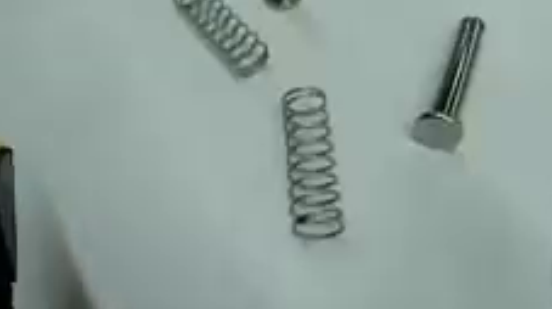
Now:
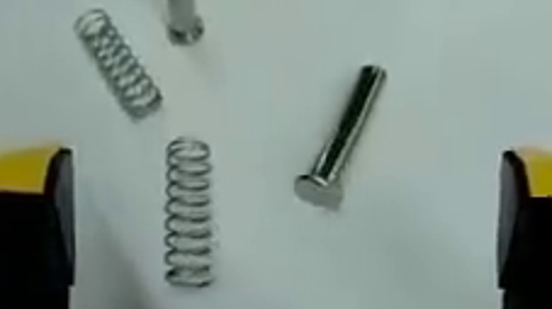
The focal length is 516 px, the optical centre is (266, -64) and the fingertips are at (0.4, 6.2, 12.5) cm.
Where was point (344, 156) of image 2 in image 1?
[458, 96]
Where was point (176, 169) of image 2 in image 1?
[293, 119]
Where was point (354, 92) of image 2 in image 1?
[457, 41]
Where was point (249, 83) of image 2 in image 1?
[353, 39]
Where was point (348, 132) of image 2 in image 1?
[459, 75]
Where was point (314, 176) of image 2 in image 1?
[437, 113]
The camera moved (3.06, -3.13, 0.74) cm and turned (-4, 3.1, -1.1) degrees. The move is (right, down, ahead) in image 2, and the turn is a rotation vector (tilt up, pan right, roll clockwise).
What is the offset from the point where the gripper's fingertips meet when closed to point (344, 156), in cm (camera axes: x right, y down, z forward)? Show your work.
Match in image 1: (458, 96)
Lens distortion: large, but it mostly cancels out here
With the camera's turn undone = (458, 96) rotated by (4, -3.1, 1.1) degrees = (421, 58)
Disparity in y = 58 − 156 = -98 px
Pixels from centre = 58 − (-64) = 122 px
Depth = (focal length × move down − pixels from centre × move ahead) ÷ disparity = (516 × (-3.13) − 122 × 0.74) ÷ (-98) = (-1615.08 − 90.28) ÷ (-98) = -1705.36 ÷ (-98) = 17.4 cm
Right of the camera ≈ 2.8 cm
Down from the camera ≈ 8.0 cm
Offset = (right, down, depth) − fingertips = (2.8, 8.0, 17.4) − (0.4, 6.2, 12.5) = (2.4, 1.8, 4.9) cm
Is that point where the fingertips would close? no
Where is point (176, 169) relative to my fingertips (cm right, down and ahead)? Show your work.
Match in image 1: (293, 119)
Lens distortion: too large to triangulate
Estimated depth ≈ 17.3 cm
Right of the camera ≈ -3.3 cm
Down from the camera ≈ 8.5 cm
Offset = (right, down, depth) − fingertips = (-3.3, 8.5, 17.3) − (0.4, 6.2, 12.5) = (-3.7, 2.3, 4.8) cm
Is that point where the fingertips would close? no
